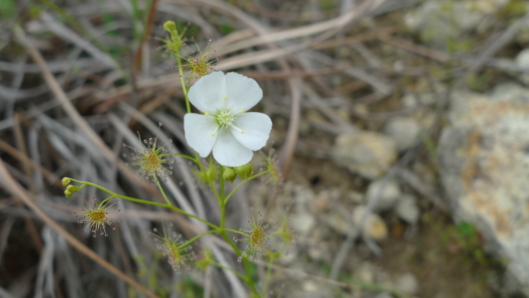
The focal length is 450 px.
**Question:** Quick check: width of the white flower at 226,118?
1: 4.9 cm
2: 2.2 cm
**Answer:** 2

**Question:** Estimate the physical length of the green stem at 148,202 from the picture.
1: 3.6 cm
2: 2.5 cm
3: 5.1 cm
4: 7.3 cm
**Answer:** 1

